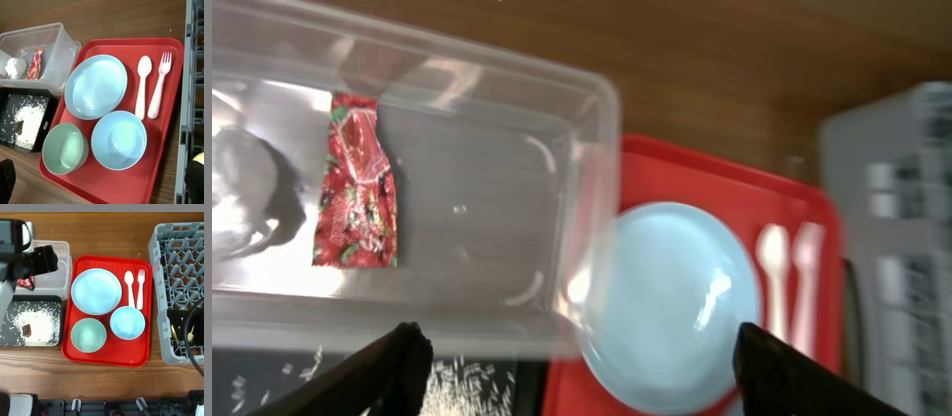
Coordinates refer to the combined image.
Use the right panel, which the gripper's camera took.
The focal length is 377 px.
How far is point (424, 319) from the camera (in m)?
0.278
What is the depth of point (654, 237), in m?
0.353
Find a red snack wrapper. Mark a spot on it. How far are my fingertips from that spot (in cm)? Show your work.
Where the fingertips would meet: pixel (579, 341), depth ≈ 9.5 cm
Red snack wrapper: pixel (358, 184), depth ≈ 28.1 cm
Ahead = object depth − fingertip depth = 28.1 − 9.5 = 18.6 cm
Right of the fingertips ≈ -16.8 cm
Down from the fingertips ≈ -5.2 cm
Straight-line distance = √(ahead² + right² + down²) = √(18.6² + (-16.8)² + (-5.2)²) = 25.6 cm
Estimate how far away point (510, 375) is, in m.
0.305
